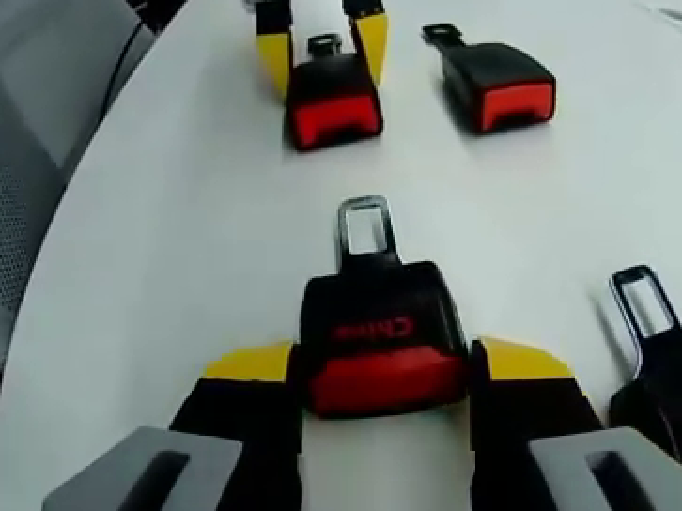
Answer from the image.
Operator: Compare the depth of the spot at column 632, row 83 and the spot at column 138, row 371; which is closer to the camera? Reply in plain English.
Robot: Depth-wise, of the spot at column 632, row 83 and the spot at column 138, row 371, the nearer is the spot at column 138, row 371.
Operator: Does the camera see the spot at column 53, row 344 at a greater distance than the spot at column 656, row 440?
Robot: yes
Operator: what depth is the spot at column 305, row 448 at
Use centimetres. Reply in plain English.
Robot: The spot at column 305, row 448 lies at roughly 11.9 centimeters from the camera.
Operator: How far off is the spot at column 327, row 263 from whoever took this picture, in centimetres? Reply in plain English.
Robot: The spot at column 327, row 263 is at a depth of 16.4 centimeters.
